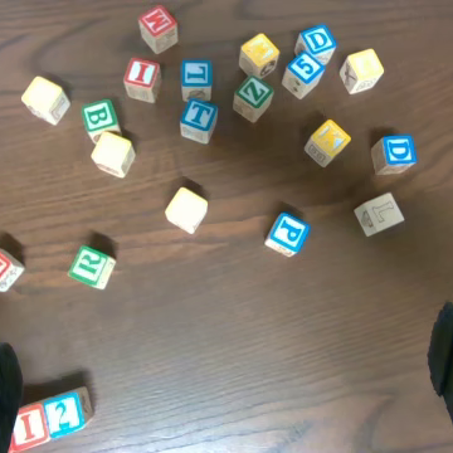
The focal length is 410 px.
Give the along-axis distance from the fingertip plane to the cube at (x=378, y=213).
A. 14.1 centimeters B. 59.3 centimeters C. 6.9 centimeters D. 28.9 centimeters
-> D.
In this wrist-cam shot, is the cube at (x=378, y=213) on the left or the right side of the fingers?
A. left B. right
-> B.
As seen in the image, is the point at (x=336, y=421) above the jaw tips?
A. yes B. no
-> B.
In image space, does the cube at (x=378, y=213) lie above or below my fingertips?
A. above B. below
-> A.
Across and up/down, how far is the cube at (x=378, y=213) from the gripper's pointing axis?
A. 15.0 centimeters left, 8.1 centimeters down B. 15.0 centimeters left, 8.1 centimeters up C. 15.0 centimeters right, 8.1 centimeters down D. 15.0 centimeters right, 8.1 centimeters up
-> C.
